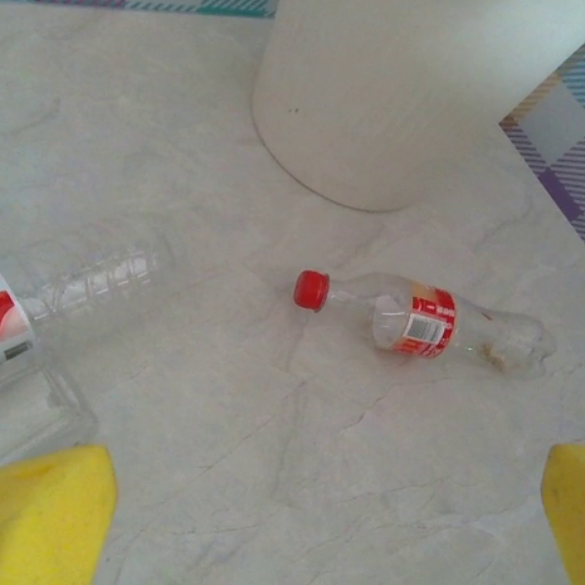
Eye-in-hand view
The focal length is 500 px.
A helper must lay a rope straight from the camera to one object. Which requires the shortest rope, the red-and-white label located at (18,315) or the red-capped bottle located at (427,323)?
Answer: the red-and-white label
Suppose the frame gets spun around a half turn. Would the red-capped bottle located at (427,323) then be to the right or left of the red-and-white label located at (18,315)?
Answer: left
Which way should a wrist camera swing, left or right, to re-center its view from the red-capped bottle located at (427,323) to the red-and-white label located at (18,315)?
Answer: left
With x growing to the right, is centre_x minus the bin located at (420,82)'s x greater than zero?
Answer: no
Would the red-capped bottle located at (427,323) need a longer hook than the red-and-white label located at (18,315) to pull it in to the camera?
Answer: yes
